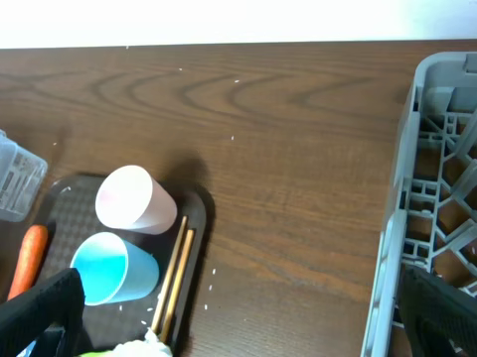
Sweeping your eyes across from the left edge, would the light-blue cup seen at (112, 261) be seen before or after the midpoint?
A. after B. before
B. before
Would a gripper nudging the light-blue cup seen at (112, 261) straight to the image's vertical midline push it right or left?
A. right B. left
A. right
If a marble started at the pink cup seen at (137, 208) and rolled straight toward the left edge of the photo, would it cross the photo's centre line?
A. yes B. no
B. no
